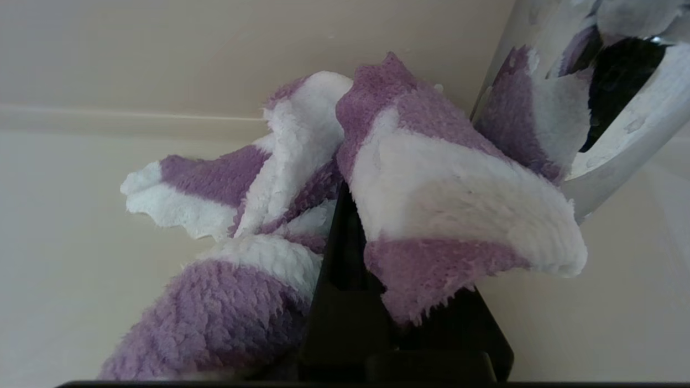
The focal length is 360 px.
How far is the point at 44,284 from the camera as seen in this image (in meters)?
0.136

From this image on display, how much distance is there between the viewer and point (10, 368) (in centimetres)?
11.9

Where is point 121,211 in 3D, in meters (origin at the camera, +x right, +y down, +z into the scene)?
(-0.097, 0.008, 0.155)

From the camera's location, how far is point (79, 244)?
14.5 cm

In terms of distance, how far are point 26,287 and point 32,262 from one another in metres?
0.011

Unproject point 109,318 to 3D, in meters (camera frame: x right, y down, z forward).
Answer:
(-0.084, 0.045, 0.127)

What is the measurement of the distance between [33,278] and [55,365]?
3.9 cm

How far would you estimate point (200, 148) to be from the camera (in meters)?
0.170

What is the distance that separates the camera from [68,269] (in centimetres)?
13.9

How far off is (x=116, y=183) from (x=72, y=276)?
0.145 ft

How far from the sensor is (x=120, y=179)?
16.3 cm

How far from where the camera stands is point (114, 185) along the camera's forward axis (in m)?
0.162

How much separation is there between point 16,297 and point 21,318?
10 millimetres

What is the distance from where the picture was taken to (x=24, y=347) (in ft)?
0.403

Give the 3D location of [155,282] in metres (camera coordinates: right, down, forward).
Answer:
(-0.073, 0.034, 0.137)

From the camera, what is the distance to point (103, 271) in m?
0.138

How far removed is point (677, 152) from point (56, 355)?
25.6 centimetres

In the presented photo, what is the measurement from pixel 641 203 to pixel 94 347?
0.214 metres
